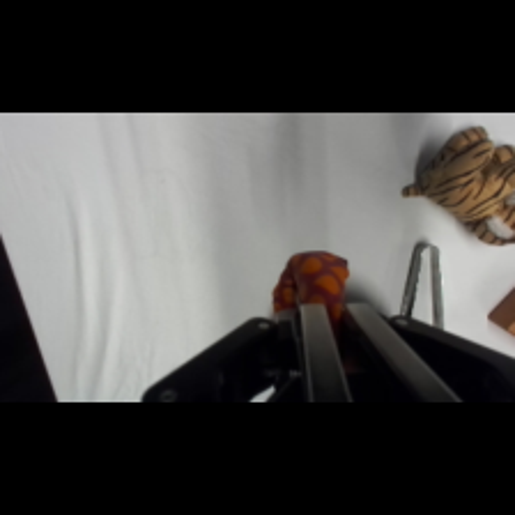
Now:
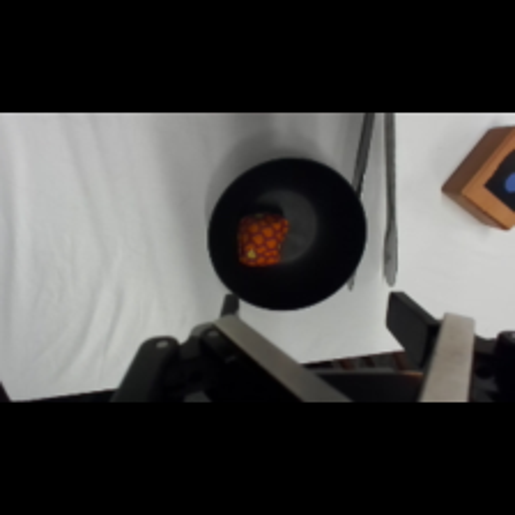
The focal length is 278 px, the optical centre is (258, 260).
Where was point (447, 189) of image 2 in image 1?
[493, 318]
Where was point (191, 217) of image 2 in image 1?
hidden
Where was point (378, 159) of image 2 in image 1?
[425, 289]
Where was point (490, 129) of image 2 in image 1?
out of view
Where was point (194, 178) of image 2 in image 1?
[258, 298]
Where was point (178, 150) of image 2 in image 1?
[247, 277]
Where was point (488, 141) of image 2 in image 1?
out of view
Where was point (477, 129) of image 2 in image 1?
out of view
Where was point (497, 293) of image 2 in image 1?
out of view
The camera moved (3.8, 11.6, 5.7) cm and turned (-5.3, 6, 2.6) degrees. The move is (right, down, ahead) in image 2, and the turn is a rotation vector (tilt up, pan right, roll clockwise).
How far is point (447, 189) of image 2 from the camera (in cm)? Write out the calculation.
Match in image 1: (493, 318)
Lens distortion: small
Without the rotation = (493, 318) rotated by (5.3, -6, -2.6) degrees = (446, 279)
Disparity in y = 279 - 189 = 90 px
Pixels from centre = 279 - 260 = 19 px
Depth = (focal length * move down - pixels from centre * move ahead) / disparity = (278 * 11.6 - 19 * 5.7) / 90 = (3224.8 - 108.3) / 90 = 3116.5 / 90 = 34.6 cm
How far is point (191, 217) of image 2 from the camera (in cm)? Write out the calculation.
Match in image 1: hidden, so can't triangulate
Depth ~ 34.9 cm
